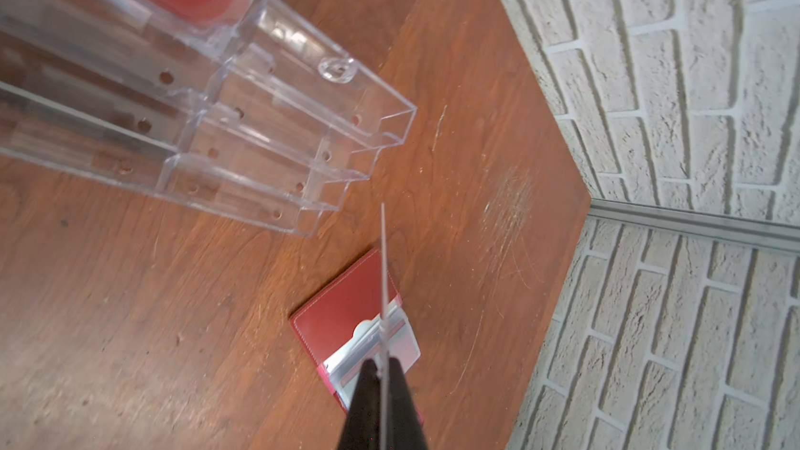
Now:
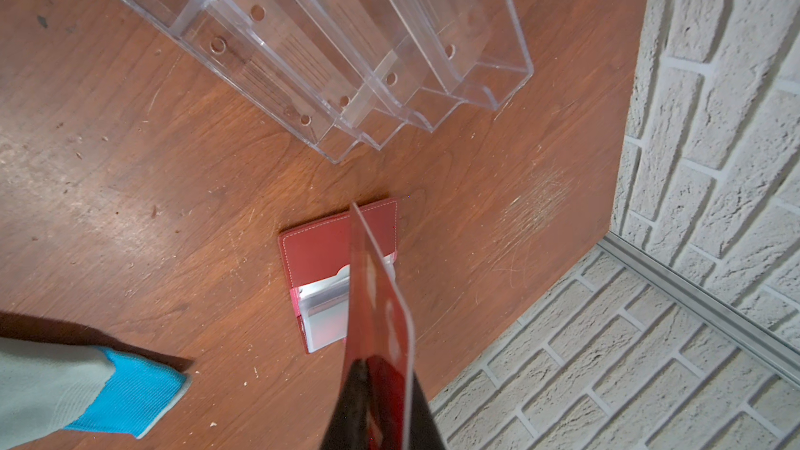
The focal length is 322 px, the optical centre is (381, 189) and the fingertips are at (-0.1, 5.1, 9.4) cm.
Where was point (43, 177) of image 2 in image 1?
[84, 343]
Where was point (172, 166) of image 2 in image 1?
[183, 293]
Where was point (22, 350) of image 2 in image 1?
out of view
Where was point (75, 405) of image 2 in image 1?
out of view
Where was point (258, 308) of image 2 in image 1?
[294, 399]
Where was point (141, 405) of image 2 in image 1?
out of view
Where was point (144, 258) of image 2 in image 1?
[179, 387]
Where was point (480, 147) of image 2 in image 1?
[431, 176]
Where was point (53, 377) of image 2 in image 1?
out of view
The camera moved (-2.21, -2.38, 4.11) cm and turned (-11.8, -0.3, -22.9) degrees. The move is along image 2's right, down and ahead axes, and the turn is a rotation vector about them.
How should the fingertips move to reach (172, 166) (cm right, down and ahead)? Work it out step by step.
Match in image 1: (183, 293)
Lens distortion: small, but non-square pixels can throw off triangulation
Depth by eye ≈ 18.7 cm
Right of the camera = (x - centre x) × depth / focal length = (172 - 381) × 18.7 / 322 = -12.1 cm
Down from the camera = (y - centre y) × depth / focal length = (166 - 189) × 18.7 / 322 = -1.3 cm
From the fingertips = (right, down, depth) - fingertips = (-12.1, -1.3, 18.7) - (-0.1, 5.1, 9.4) = (-12.0, -6.4, 9.3) cm
Is that point where the fingertips would close? no
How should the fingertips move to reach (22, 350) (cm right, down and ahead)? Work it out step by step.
Match in image 1: out of view, so can't triangulate
Depth by eye ≈ 18.4 cm
Right of the camera ≈ -20.7 cm
Down from the camera ≈ 8.6 cm
From the fingertips = (right, down, depth) - fingertips = (-20.7, 8.6, 18.4) - (-0.1, 5.1, 9.4) = (-20.6, 3.5, 9.0) cm
Is that point where the fingertips would close? no
